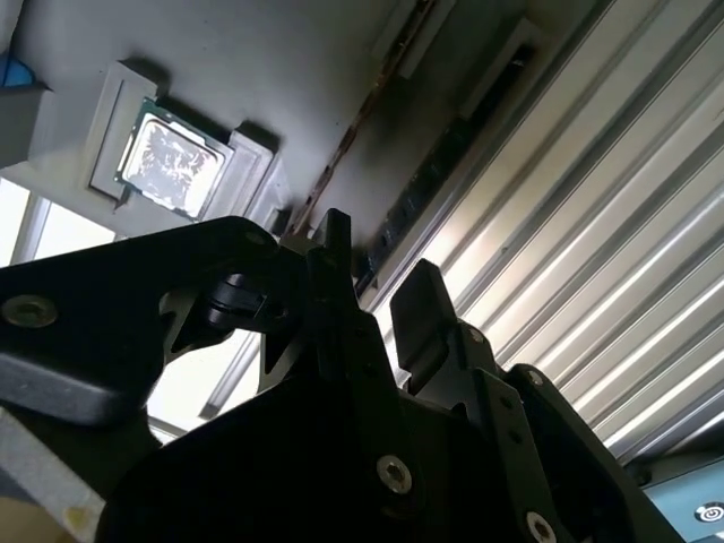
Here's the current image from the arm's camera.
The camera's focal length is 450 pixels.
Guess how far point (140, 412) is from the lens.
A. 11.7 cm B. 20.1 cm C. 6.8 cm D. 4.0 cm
C.
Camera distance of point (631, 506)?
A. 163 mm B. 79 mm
B.
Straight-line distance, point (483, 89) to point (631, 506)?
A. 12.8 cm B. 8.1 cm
A.
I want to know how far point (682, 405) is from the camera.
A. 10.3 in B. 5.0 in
A.
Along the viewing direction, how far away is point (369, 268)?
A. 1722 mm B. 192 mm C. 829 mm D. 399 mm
B.
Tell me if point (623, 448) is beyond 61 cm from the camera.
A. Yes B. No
B.
